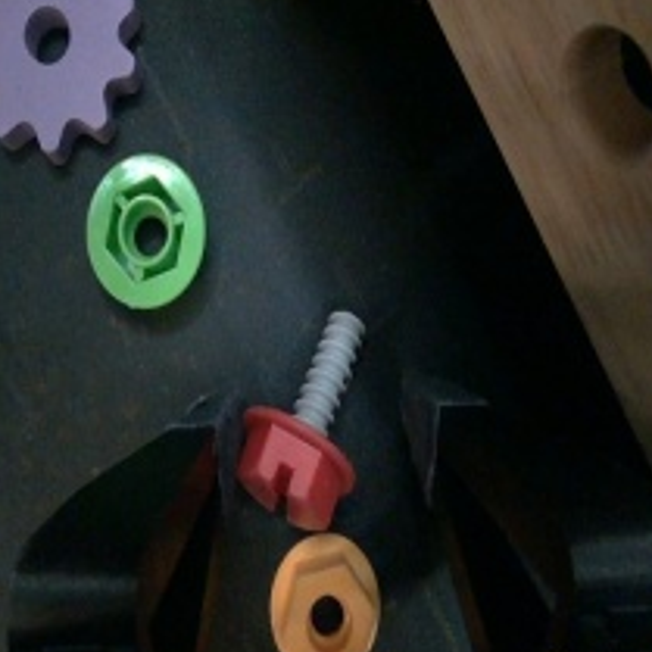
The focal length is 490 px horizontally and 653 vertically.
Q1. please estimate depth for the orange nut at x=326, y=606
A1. 14 centimetres or so.

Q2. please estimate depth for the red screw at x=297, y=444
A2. 11 centimetres or so.

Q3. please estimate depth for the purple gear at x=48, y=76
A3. 13 centimetres or so.

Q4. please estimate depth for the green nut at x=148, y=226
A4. 14 centimetres or so.

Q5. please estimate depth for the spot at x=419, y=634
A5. 14 centimetres or so.

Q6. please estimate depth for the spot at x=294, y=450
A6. 11 centimetres or so.

